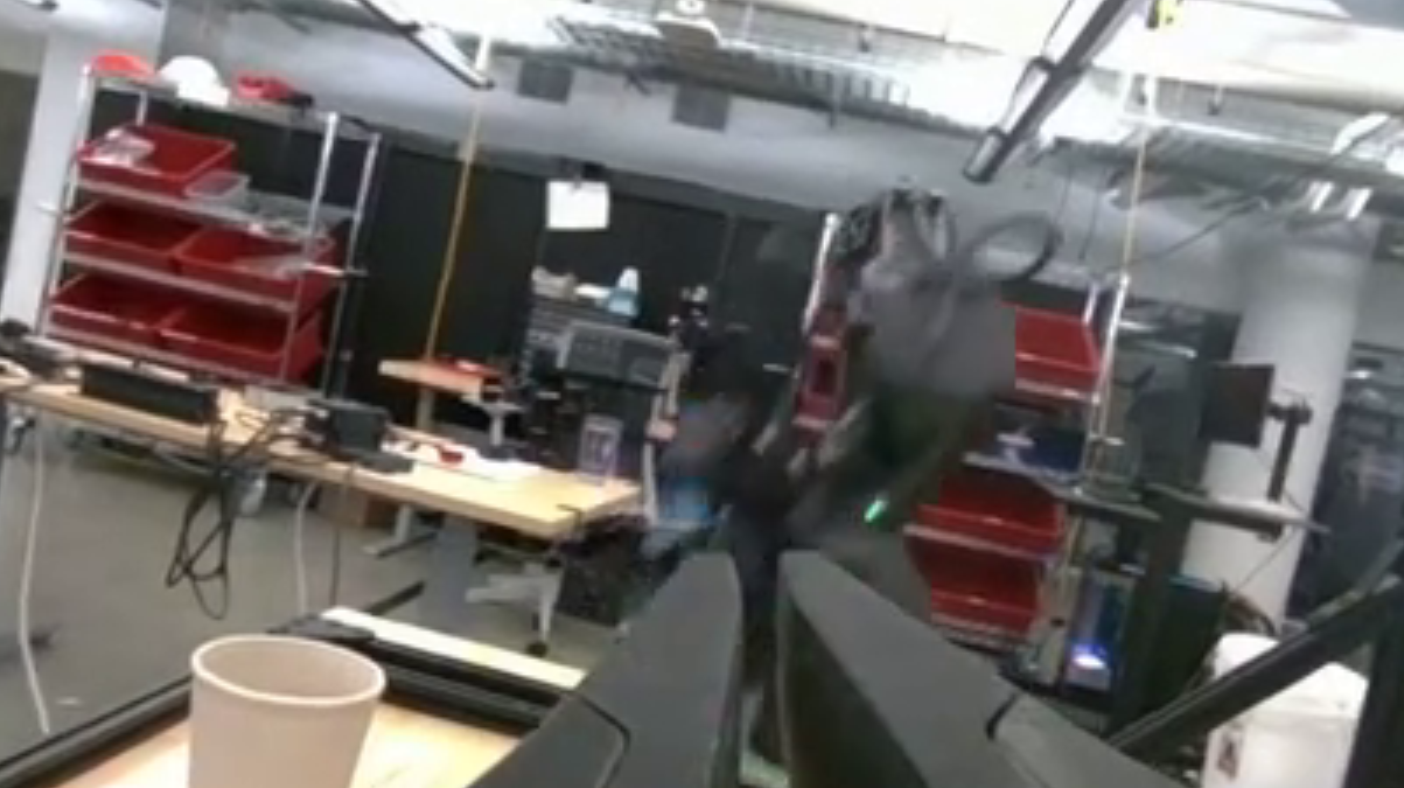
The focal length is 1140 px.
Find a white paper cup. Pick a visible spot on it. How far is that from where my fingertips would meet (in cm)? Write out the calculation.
Where the fingertips would meet: pixel (765, 614), depth ≈ 11.0 cm
White paper cup: pixel (257, 786), depth ≈ 47.8 cm
Ahead = object depth - fingertip depth = 47.8 - 11.0 = 36.8 cm
Right of the fingertips ≈ -18.1 cm
Down from the fingertips ≈ 13.8 cm
Distance = √(ahead² + right² + down²) = √(36.8² + (-18.1)² + 13.8²) = 43.3 cm
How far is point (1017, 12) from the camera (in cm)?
437.6
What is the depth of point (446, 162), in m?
4.936
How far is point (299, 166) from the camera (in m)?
4.907
